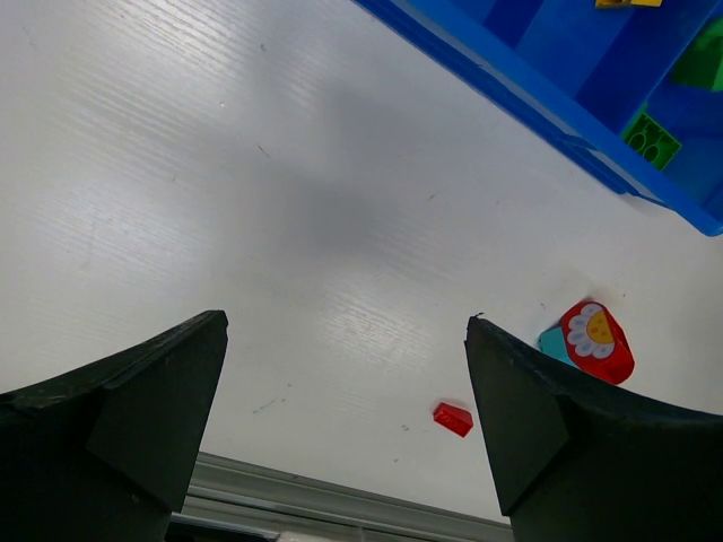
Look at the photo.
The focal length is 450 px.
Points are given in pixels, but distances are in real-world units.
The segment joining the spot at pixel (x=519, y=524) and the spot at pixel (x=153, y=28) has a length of 273 millimeters.
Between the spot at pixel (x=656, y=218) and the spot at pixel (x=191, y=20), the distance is 359 millimeters.
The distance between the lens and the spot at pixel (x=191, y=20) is 235 millimeters.
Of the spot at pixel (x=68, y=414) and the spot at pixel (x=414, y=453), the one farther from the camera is the spot at pixel (x=414, y=453).
